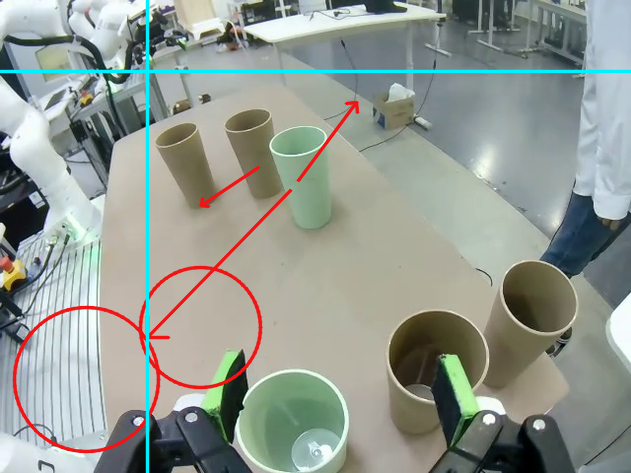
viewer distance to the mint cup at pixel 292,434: 0.37 m
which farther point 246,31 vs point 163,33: point 246,31
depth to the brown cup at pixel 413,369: 0.36 m
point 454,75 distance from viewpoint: 3.16 m
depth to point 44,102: 2.21 m
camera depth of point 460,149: 2.25 m
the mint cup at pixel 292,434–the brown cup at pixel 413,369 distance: 0.16 m
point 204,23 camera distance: 2.03 m
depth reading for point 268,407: 0.30 m
